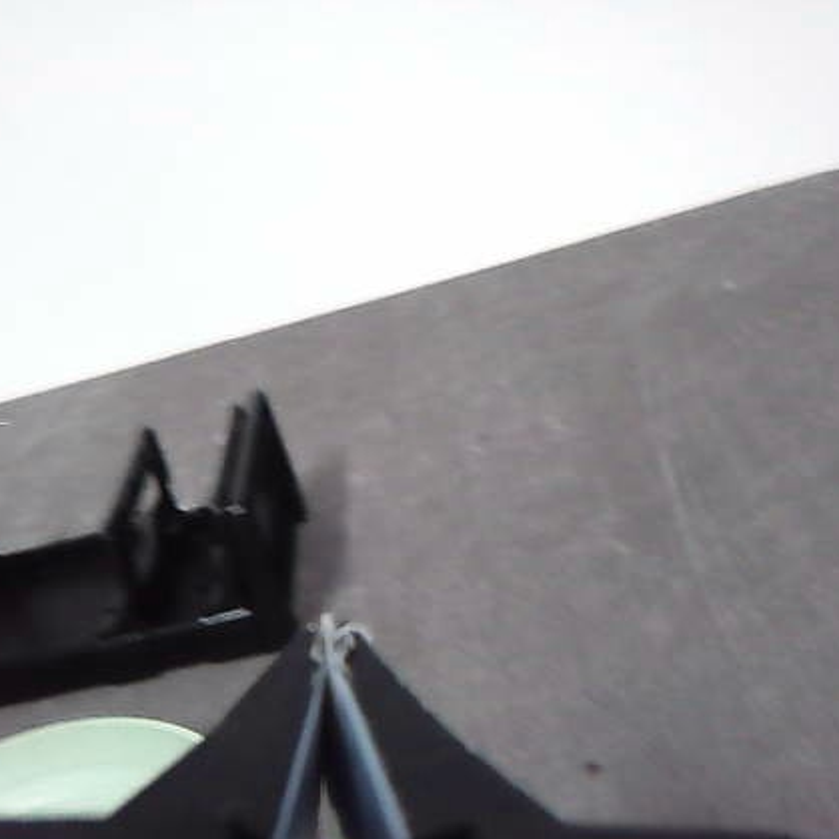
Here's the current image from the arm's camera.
(1) Please report the left/right offset of the green plate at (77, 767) from the gripper. Answer in mm.
Solution: 104 millimeters to the left
(2) how far till the fingertips are even with the green plate
Answer in mm.
Solution: ~182 millimeters
(3) How big is the sideways gap from the hand to the black rack at (135, 597), and which way? Answer in mm.
Solution: 97 millimeters to the left
(4) From the end effector's own viewpoint, up or down to point at the green plate?
Solution: down
(5) How far must the end effector move forward until its tips are level with the black rack at (135, 597)? Answer in mm.
Solution: ~274 millimeters
